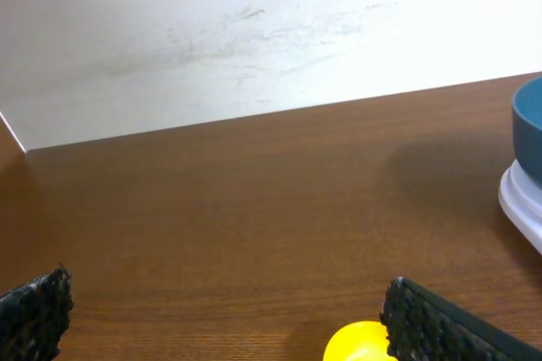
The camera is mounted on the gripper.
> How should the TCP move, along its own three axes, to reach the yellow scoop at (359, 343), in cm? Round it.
Right: 8 centimetres, then down: 12 centimetres, then forward: 7 centimetres.
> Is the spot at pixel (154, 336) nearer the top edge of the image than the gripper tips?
No.
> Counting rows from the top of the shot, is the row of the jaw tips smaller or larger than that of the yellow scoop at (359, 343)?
Smaller.
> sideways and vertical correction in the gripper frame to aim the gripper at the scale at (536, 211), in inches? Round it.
Right: 9 inches, then down: 3 inches.
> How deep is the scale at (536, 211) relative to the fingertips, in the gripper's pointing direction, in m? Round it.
0.16 metres.
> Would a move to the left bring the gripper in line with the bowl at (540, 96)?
No.
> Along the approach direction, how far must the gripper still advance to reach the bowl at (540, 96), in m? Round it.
0.23 metres.
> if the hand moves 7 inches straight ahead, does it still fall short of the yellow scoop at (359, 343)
No.
